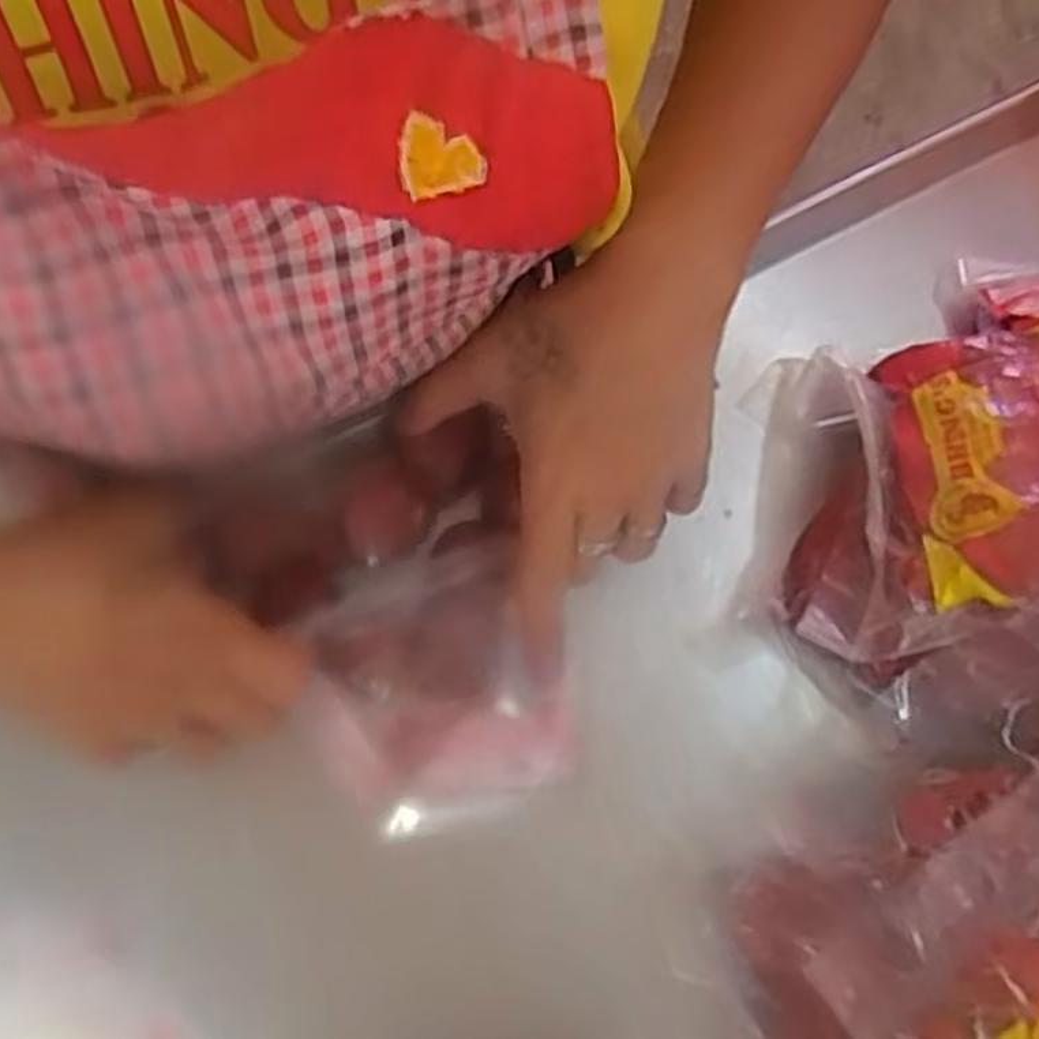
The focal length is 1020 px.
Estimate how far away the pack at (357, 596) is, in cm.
40.3
